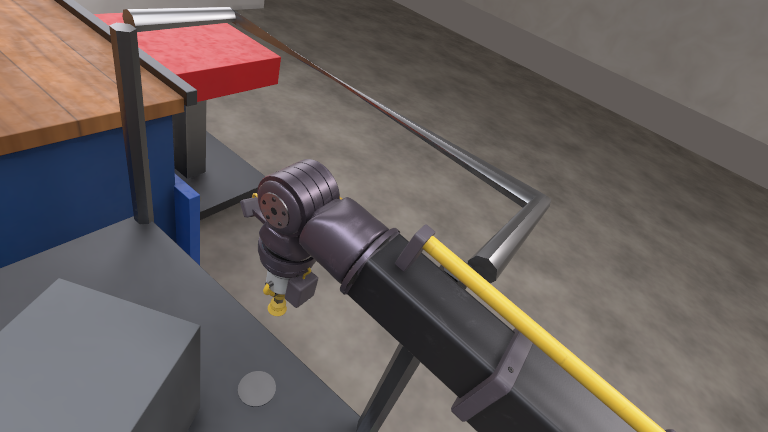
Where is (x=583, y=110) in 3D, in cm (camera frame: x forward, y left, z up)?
(460.9, -215.2, 113.8)

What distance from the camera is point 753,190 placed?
13.772 ft

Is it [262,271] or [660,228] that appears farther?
[660,228]

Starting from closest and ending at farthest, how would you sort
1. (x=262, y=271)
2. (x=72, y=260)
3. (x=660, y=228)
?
1. (x=72, y=260)
2. (x=262, y=271)
3. (x=660, y=228)

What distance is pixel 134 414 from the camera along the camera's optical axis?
42.9 cm

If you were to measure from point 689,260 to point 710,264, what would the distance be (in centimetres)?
17.5

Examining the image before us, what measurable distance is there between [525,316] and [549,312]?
76.65 inches

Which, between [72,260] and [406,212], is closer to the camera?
[72,260]

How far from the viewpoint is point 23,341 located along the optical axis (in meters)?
0.451

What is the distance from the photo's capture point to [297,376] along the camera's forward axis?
735 mm

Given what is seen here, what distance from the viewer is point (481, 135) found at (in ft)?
11.278

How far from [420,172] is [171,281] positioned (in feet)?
6.896

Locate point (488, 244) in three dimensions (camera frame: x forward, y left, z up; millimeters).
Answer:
(475, -116, -32)

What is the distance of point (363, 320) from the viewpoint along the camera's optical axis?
1780 millimetres

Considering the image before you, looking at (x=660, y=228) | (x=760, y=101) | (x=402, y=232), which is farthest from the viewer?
(x=760, y=101)

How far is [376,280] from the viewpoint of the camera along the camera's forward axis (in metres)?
0.388

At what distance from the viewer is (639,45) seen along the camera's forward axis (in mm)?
6002

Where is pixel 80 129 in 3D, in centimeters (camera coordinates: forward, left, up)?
(89.3, 63.4, 18.1)

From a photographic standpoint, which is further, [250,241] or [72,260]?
[250,241]

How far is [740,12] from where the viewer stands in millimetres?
5275

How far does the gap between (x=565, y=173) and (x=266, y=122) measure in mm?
2268

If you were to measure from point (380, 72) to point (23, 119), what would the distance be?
10.753 feet

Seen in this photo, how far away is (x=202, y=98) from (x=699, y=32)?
21.473 ft
